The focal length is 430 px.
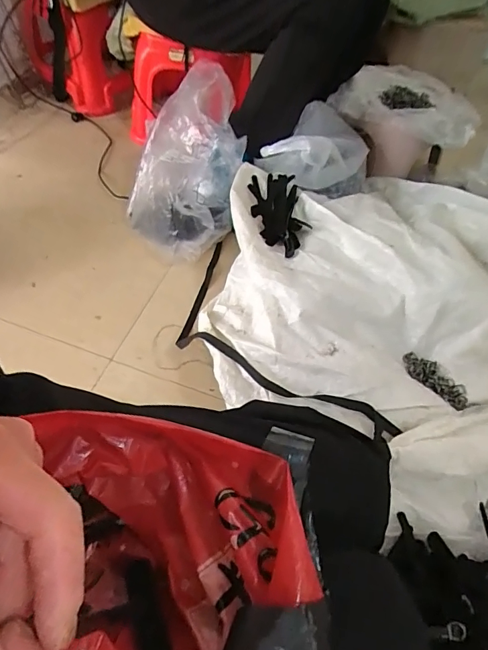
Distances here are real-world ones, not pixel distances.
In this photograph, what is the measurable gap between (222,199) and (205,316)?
32.1cm

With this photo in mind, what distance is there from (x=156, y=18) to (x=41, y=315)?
0.693 metres

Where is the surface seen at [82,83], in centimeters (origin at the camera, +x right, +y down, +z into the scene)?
(-44.8, -66.9, 119.0)

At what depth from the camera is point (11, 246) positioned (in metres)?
0.959

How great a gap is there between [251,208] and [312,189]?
25.0 centimetres

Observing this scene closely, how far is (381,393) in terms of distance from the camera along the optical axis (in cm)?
60.1

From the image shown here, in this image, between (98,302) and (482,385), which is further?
(98,302)

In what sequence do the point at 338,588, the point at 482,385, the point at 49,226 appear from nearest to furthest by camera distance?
the point at 338,588 < the point at 482,385 < the point at 49,226

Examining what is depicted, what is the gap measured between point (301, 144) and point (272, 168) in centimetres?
9.7

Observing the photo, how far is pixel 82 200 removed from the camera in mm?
1036

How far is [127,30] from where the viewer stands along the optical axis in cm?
104.0

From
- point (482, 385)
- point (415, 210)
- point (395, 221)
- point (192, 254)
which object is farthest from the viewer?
point (192, 254)

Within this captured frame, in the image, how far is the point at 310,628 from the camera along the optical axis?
195 millimetres

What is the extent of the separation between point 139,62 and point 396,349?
36.96 inches

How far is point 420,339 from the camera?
2.207 ft

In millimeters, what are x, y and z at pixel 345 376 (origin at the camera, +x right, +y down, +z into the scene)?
(141, 72, 597)

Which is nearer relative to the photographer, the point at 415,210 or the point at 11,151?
the point at 415,210

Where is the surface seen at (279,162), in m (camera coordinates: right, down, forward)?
(0.075, -0.347, 0.916)

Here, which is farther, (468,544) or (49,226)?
(49,226)

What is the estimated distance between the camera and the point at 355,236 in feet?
2.383

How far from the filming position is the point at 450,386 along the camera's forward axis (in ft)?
2.130

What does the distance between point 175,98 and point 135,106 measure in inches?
9.92

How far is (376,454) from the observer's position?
1.198 feet
